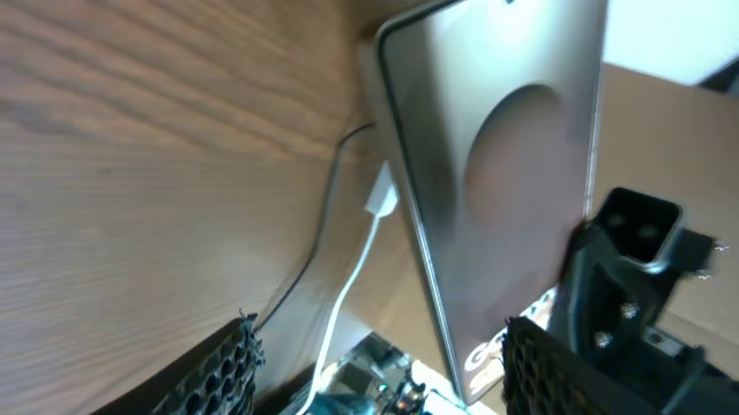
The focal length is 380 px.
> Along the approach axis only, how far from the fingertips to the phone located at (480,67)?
About 23 mm.
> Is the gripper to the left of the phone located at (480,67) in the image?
Yes
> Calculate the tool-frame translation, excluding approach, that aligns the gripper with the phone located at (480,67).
Right by 26 mm and up by 63 mm.
